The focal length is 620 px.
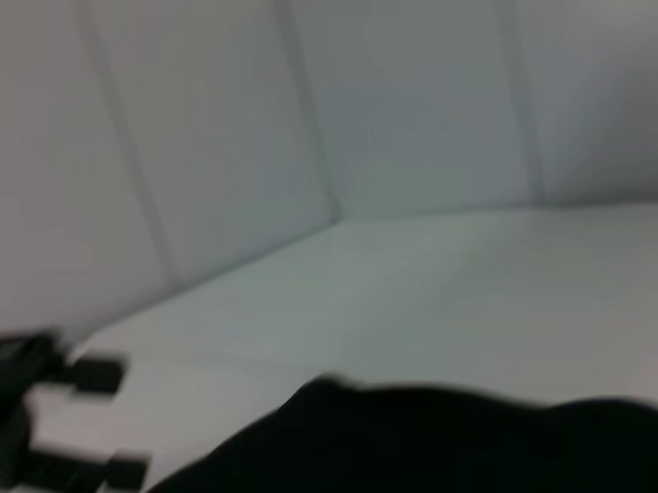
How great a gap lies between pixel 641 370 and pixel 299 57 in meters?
0.858

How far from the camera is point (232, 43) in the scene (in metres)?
1.055

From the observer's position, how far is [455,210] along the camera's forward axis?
1.075 m

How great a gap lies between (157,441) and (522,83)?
2.385ft

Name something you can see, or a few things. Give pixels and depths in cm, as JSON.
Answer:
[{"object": "black shirt", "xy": [432, 443], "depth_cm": 39.0}]

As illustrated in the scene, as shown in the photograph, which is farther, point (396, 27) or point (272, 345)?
point (396, 27)

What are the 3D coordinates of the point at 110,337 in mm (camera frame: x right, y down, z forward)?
(-299, 119, 832)

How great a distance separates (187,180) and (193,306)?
216 mm

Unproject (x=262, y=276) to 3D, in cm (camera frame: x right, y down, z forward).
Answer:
(-11.4, 4.5, 97.2)

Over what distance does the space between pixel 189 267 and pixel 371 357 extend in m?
0.500

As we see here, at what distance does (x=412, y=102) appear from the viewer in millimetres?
1043

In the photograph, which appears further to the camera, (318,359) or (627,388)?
(318,359)

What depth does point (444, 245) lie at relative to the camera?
0.915 metres

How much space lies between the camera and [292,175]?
45.25 inches

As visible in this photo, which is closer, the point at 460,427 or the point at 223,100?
the point at 460,427

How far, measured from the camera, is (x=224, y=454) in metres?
0.434

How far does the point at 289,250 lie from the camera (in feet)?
3.691

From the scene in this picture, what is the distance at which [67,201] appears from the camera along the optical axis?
848 millimetres
